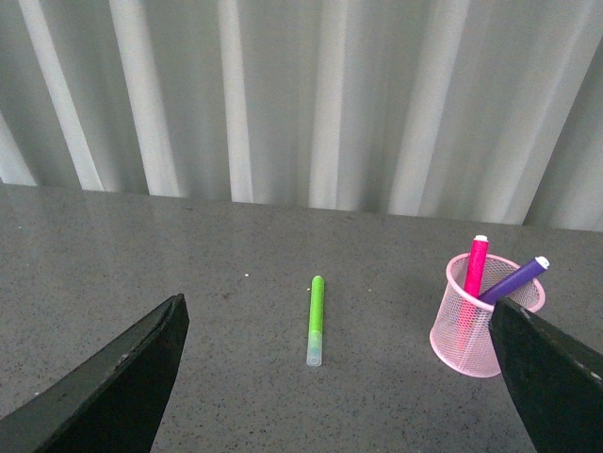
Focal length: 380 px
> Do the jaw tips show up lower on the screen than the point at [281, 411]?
No.
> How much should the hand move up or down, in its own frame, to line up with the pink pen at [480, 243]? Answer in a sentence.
The gripper should go 111mm down.
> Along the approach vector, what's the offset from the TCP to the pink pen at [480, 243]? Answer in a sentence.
It's 216mm.
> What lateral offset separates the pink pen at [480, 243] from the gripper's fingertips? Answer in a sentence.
It comes to 157mm to the right.
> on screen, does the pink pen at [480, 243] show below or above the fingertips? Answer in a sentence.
In the camera image, the pink pen at [480, 243] is above the fingertips.
